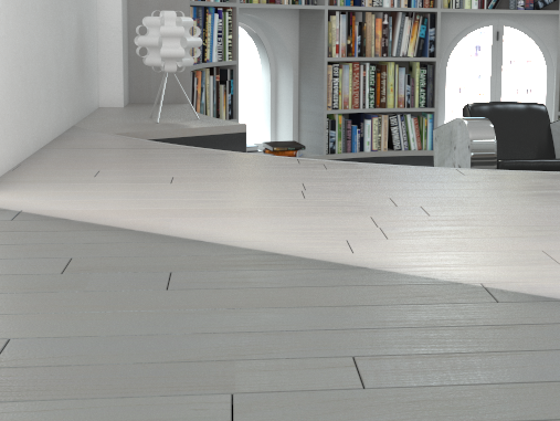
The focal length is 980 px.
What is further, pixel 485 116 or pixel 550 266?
pixel 485 116

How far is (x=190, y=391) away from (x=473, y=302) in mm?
628

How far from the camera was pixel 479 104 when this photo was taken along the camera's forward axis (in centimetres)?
578

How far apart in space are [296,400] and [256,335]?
28 centimetres

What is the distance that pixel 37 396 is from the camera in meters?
1.37

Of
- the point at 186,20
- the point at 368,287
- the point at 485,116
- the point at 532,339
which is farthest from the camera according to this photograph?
the point at 485,116

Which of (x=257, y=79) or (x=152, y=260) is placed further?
(x=257, y=79)

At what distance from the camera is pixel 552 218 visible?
252 cm

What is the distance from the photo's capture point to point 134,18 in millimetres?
5594

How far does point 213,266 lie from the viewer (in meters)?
2.04

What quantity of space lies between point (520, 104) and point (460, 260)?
395 centimetres

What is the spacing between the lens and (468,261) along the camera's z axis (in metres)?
2.08

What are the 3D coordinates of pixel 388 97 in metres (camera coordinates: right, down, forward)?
(0.84, -0.87, 7.51)

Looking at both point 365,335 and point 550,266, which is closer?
point 365,335

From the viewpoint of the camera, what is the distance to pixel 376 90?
24.6 ft

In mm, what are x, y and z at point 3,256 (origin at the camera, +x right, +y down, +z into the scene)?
(-576, 95, 2134)

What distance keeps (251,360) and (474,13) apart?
668 cm

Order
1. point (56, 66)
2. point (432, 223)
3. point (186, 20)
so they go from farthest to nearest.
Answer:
point (186, 20) → point (56, 66) → point (432, 223)

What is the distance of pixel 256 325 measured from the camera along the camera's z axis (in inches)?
65.5

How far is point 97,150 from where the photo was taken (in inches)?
147

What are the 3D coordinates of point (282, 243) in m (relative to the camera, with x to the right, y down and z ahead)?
(0.01, 0.07, 2.24)

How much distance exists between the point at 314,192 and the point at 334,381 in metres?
1.50

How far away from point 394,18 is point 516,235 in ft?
17.8
